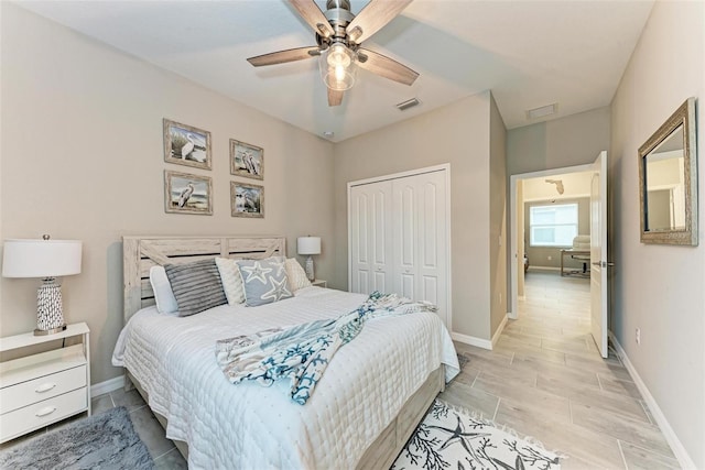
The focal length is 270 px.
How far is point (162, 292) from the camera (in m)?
2.15
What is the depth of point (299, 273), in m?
3.01
